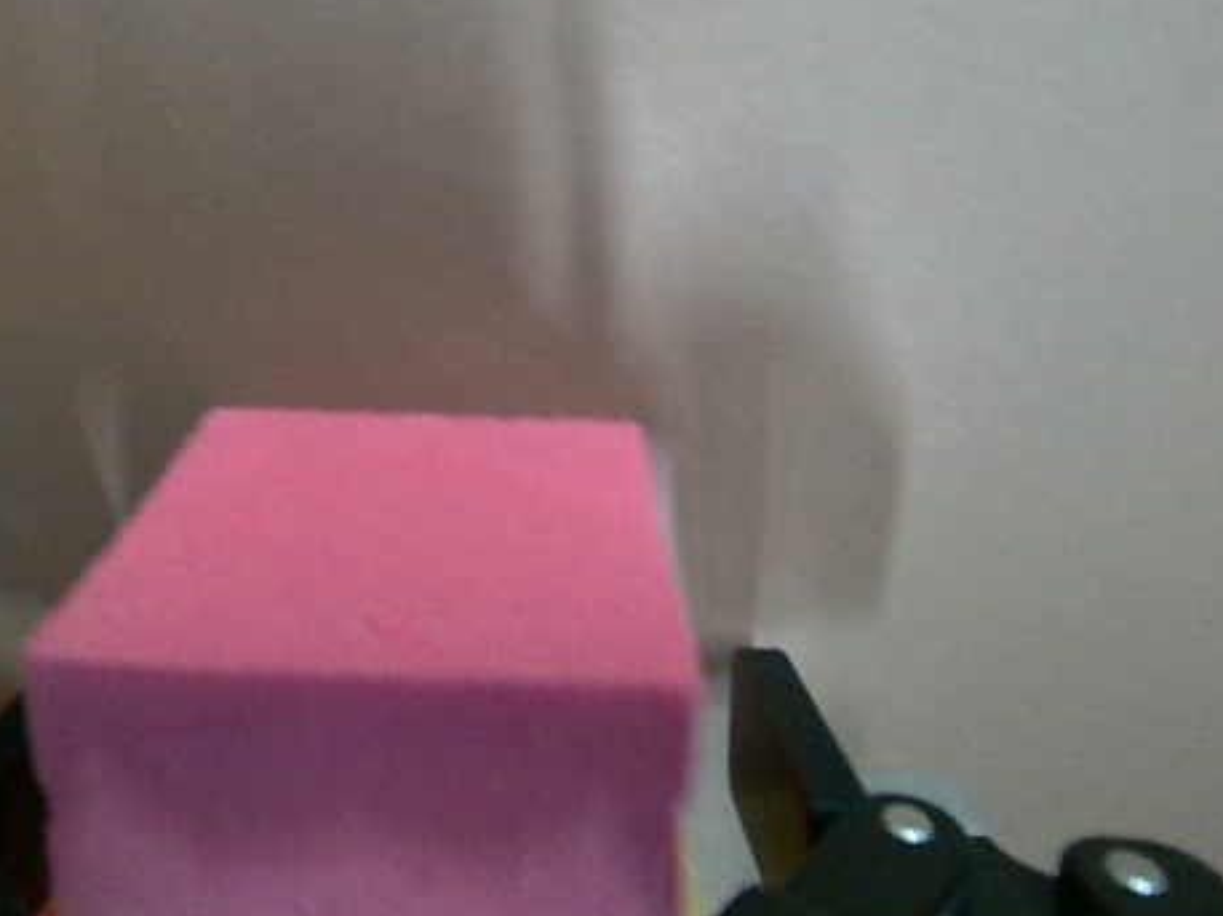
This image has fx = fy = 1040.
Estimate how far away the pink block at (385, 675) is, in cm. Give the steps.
Physical size ≈ 6.5 cm
Edges: (30, 675), (695, 675)
Size in the image = 695 - 30 = 665 px
Distance = focal length × physical size / size in the image = 1040 × 6.5 / 665 = 10.2 cm
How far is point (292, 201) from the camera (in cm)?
13.7
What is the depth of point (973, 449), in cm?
14.3
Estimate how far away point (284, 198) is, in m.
0.137
